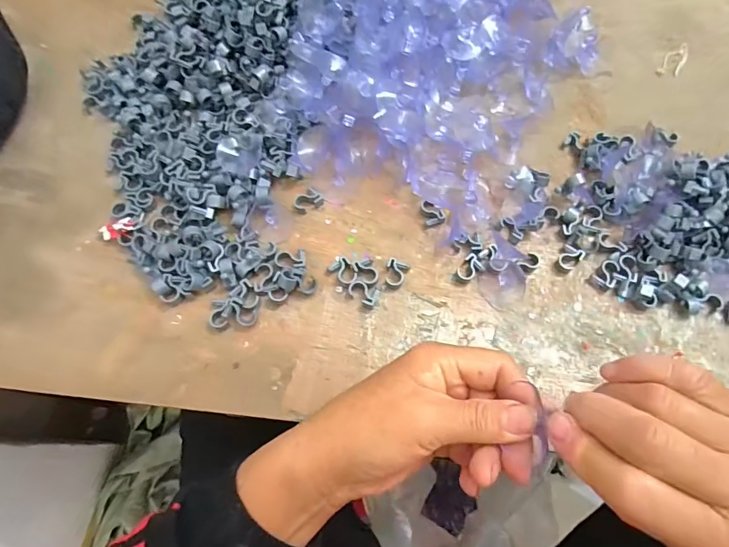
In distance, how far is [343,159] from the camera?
0.396 meters

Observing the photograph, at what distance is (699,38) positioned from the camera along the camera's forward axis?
1.550 ft

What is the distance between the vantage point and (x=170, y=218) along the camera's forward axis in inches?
15.16

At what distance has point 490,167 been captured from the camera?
40.1 cm

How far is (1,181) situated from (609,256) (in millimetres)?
557

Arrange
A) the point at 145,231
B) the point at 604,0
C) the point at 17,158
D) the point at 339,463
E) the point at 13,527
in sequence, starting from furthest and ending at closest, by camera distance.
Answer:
the point at 13,527
the point at 604,0
the point at 17,158
the point at 145,231
the point at 339,463

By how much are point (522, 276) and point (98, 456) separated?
87.8 cm

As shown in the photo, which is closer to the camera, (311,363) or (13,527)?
(311,363)

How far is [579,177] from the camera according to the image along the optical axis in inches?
14.35

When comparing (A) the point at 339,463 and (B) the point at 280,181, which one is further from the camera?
(B) the point at 280,181

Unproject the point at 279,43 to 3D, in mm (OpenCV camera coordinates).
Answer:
(-83, -229, 429)

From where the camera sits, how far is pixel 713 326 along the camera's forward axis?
1.102 ft

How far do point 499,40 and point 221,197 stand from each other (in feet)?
1.064

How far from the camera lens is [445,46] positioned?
16.82 inches

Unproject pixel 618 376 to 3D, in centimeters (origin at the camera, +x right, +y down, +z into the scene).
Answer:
(11.7, 4.7, 18.7)

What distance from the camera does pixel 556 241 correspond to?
0.372 metres

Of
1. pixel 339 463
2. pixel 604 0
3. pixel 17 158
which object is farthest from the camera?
pixel 604 0

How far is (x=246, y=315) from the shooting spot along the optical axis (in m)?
0.349

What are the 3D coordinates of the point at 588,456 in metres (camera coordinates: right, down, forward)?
(0.094, 0.076, 0.170)

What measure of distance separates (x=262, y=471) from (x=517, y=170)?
12.90 inches

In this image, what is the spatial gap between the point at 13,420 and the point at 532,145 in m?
1.066

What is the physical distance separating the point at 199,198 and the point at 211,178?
24mm

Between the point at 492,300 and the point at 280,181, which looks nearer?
the point at 492,300
